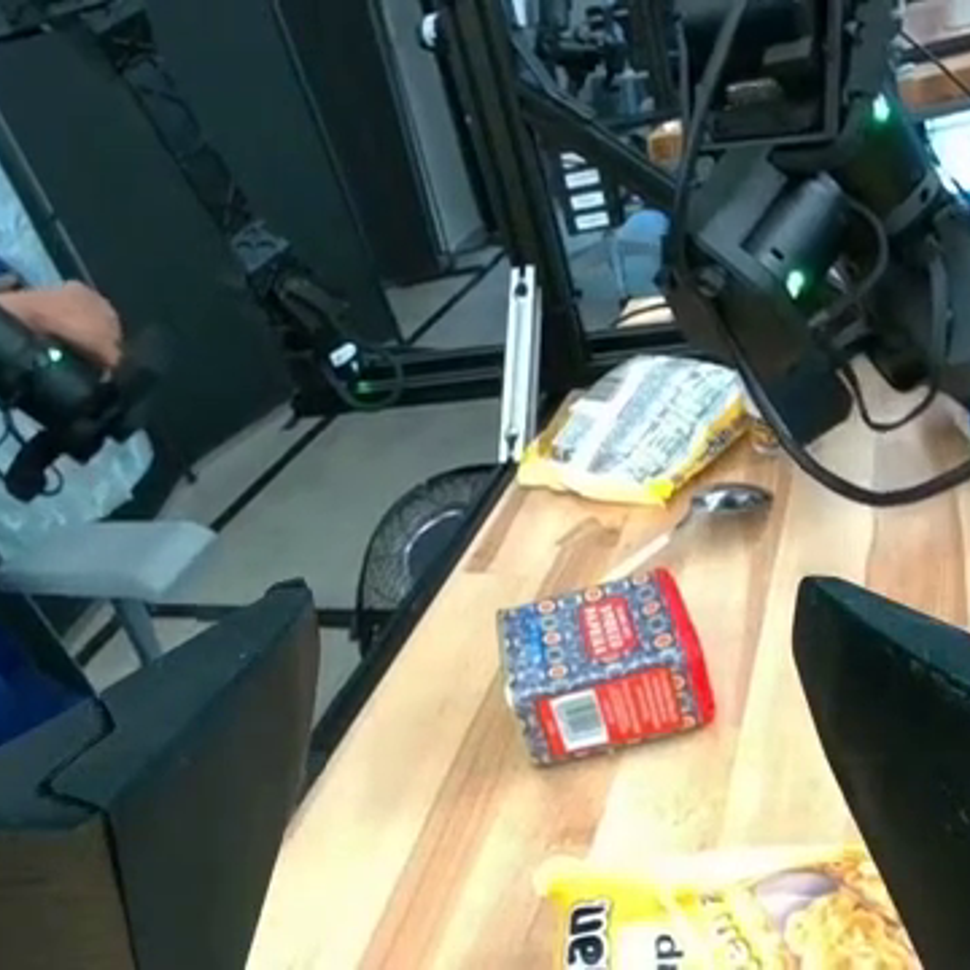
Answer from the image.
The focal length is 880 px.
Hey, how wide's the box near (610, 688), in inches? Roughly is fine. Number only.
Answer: 3
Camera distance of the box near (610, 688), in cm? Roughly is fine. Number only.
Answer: 35
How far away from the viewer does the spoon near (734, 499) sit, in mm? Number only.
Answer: 493
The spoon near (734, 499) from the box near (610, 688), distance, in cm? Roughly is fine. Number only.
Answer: 18
